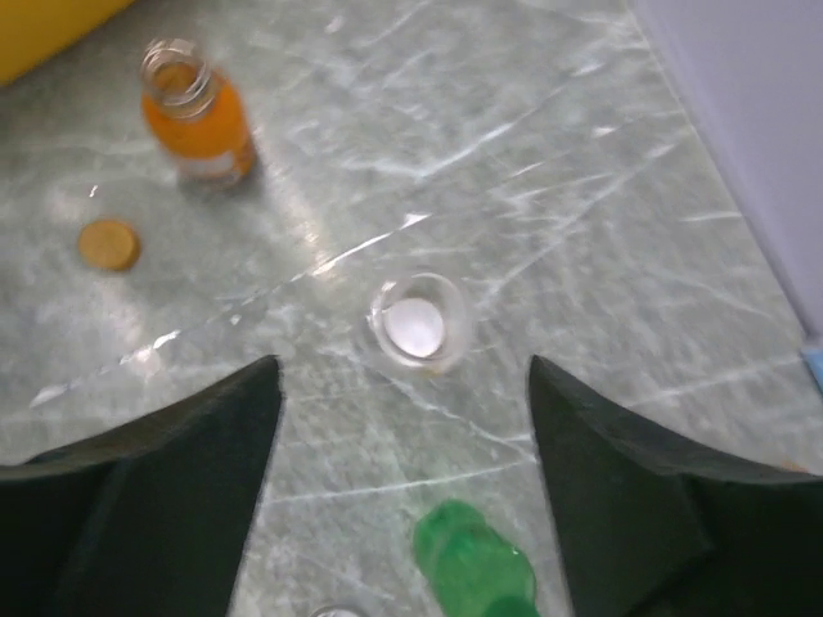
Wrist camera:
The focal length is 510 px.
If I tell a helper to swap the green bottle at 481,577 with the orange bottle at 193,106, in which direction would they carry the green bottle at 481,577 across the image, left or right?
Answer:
left
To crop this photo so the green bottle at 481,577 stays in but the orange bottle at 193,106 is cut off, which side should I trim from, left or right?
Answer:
left
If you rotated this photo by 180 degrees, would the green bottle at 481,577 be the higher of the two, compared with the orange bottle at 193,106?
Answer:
yes
